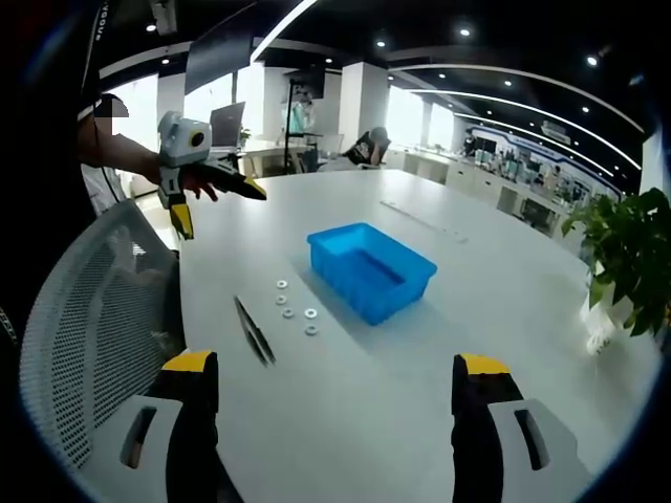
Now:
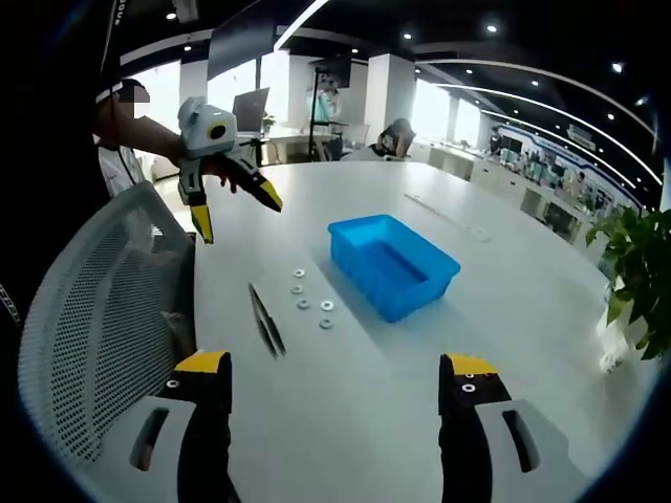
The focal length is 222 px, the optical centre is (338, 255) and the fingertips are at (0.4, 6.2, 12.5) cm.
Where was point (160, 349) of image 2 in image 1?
[153, 366]
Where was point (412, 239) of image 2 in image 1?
[389, 245]
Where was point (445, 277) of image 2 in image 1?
[422, 278]
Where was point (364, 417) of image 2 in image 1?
[355, 417]
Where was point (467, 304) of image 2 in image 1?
[445, 303]
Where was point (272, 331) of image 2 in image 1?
[260, 341]
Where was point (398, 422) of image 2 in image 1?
[389, 421]
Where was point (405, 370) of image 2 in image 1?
[390, 370]
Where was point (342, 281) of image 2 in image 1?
[324, 289]
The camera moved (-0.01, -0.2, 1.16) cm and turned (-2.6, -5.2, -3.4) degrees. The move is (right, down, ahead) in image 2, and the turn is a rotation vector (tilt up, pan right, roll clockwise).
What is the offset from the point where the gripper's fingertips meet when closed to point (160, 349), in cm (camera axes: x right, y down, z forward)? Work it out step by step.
In image 1: (153, 366)
Lens distortion: too large to triangulate
Depth ≈ 16.8 cm
Right of the camera ≈ -19.5 cm
Down from the camera ≈ 10.3 cm
Offset = (right, down, depth) - fingertips = (-19.5, 10.3, 16.8) - (0.4, 6.2, 12.5) = (-19.9, 4.1, 4.3) cm
Between the fingers? no
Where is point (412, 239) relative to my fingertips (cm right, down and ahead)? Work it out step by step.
In image 1: (389, 245)
Lens distortion: small
With the camera's turn undone = (389, 245) rotated by (2.6, 5.2, 3.4) degrees = (412, 238)
Disparity in y = 238 - 239 = -1 px, too small to triangulate
Depth ≈ 33.2 cm
Right of the camera ≈ 11.5 cm
Down from the camera ≈ -2.6 cm
Offset = (right, down, depth) - fingertips = (11.5, -2.6, 33.2) - (0.4, 6.2, 12.5) = (11.1, -8.8, 20.7) cm
Between the fingers? no
